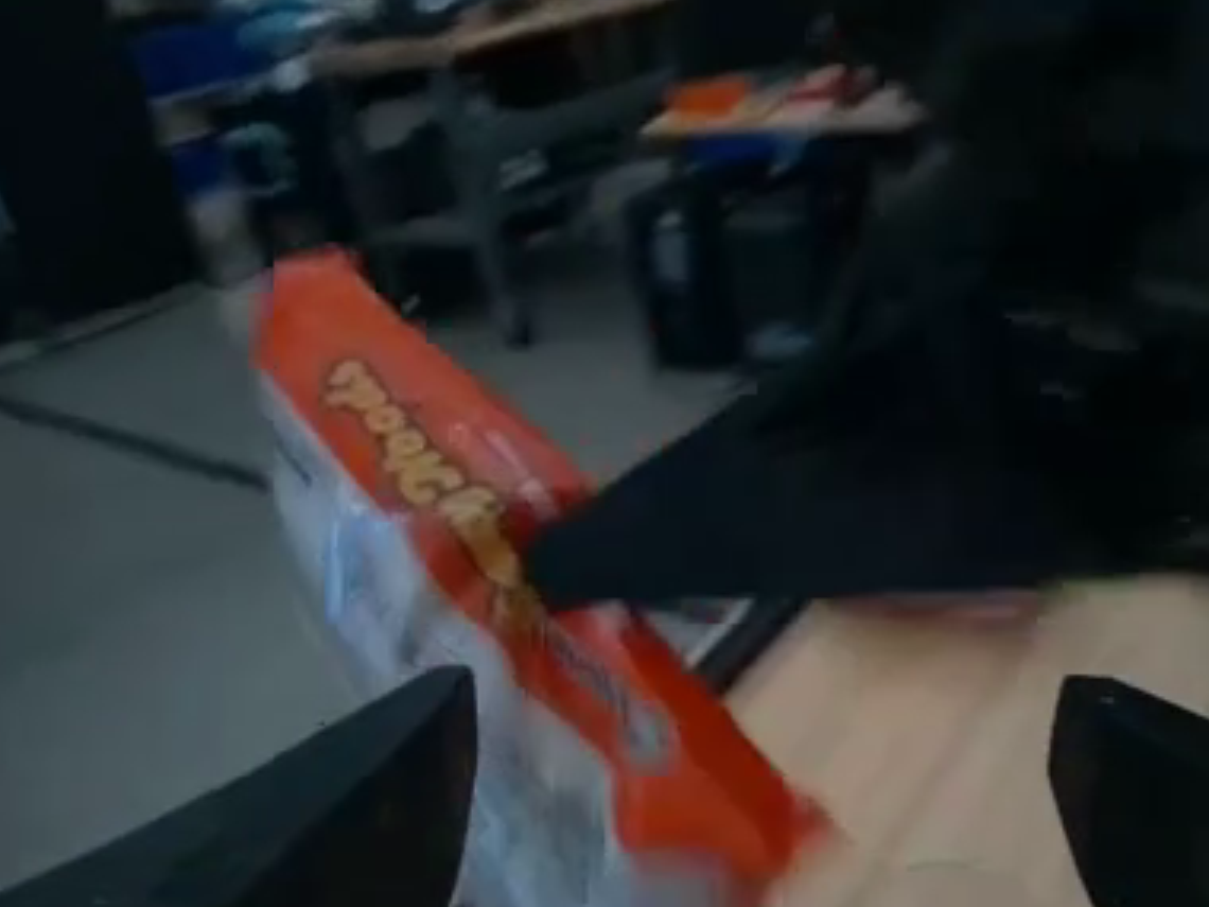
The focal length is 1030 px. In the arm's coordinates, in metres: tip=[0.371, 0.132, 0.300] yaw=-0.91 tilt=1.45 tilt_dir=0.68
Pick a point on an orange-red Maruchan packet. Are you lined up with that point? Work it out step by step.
Orange-red Maruchan packet: at (641, 825)
Where the gripper would land, going straight down: below the picture
Offset right in the picture ~ -0.020 m
Offset up in the picture ~ 0.017 m
Picture right, in the arm's axes = (cos(yaw), sin(yaw)) = (cos(-0.91), sin(-0.91)) = (0.614, -0.790)
Picture up, in the arm's axes = (-sin(yaw), cos(yaw)) = (0.790, 0.614)
Move = offset right * picture right + offset up * picture up = -0.020 * (0.614, -0.790) + 0.017 * (0.790, 0.614) = (0.001, 0.026) m
Target = tip + move = (0.371, 0.132) + (0.001, 0.026) = (0.372, 0.158) m
Distance to move = sqrt(0.001**2 + 0.026**2) = 0.026 m
Lined up (within 0.02 m)? 0.026 >= 0.02, so no
